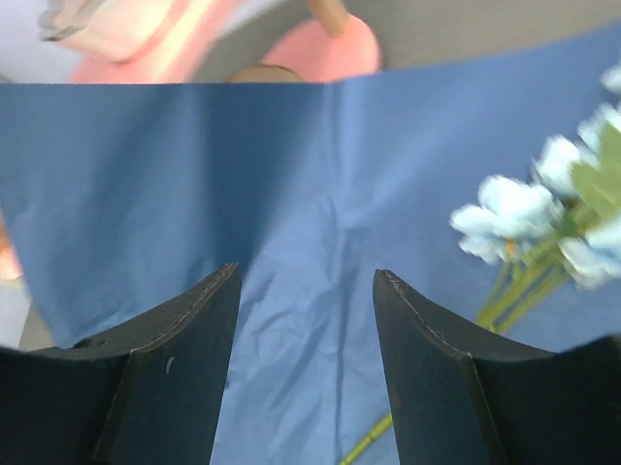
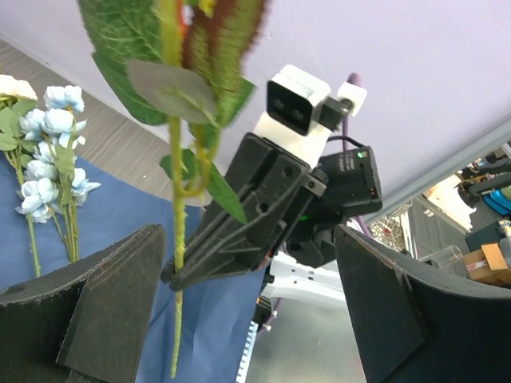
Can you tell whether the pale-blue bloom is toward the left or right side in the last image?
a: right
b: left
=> b
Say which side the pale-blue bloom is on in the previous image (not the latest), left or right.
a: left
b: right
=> b
